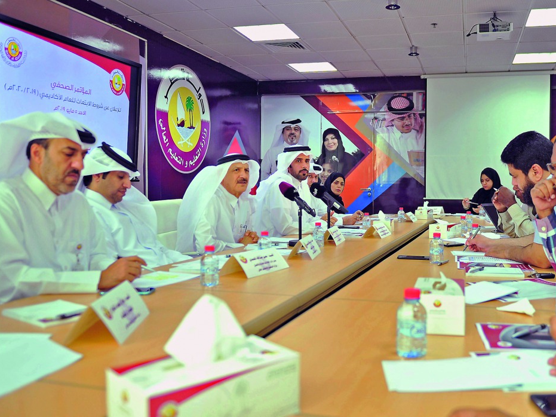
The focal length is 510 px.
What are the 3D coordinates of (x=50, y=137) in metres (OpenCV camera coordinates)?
(-1.03, -0.32, 2.39)

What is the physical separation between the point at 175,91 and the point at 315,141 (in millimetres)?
2834

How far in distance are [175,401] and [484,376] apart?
0.62 metres

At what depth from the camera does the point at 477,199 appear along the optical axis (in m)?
7.03

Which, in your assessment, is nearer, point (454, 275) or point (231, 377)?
point (231, 377)

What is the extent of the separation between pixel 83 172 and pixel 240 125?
188 inches

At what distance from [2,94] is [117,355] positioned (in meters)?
3.46

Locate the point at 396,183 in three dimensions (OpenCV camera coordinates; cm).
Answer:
(189, -41, 809)

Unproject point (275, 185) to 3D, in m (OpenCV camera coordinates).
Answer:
(-0.03, -0.23, 5.05)

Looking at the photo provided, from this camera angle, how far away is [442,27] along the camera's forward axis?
5334 millimetres

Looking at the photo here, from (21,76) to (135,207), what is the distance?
4.59 feet

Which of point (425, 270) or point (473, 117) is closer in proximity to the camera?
point (425, 270)

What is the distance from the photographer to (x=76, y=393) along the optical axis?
38.5 inches

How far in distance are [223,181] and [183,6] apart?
1.85m

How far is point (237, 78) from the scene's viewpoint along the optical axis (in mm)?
7856

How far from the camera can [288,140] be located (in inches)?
336

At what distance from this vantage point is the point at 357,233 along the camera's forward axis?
3.99 m

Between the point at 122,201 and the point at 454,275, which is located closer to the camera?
the point at 454,275

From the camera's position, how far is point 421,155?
7948 mm

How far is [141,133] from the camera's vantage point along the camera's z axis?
225 inches

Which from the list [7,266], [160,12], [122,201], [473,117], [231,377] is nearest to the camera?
[231,377]

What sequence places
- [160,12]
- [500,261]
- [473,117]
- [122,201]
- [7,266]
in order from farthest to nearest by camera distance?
[473,117]
[160,12]
[122,201]
[500,261]
[7,266]

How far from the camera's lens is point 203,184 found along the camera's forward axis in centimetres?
415
